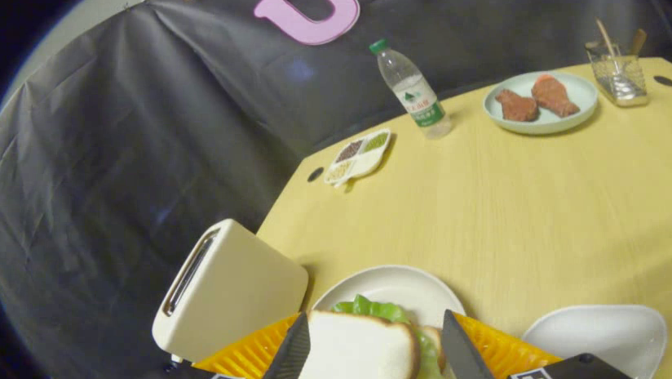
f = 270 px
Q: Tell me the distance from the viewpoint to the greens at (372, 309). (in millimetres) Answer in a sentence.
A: The greens at (372, 309) lies at roughly 239 mm from the camera.
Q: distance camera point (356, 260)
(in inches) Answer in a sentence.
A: The distance from the camera to point (356, 260) is 14 in.
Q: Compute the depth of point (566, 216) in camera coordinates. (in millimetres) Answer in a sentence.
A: The range from the camera to point (566, 216) is 197 mm.
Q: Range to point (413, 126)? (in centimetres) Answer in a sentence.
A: Point (413, 126) sits 58 cm from the camera.
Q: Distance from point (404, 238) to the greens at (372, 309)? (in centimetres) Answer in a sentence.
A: Taking depth into account, the greens at (372, 309) and point (404, 238) are 12 cm apart.
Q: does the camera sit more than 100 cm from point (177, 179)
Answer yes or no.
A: no
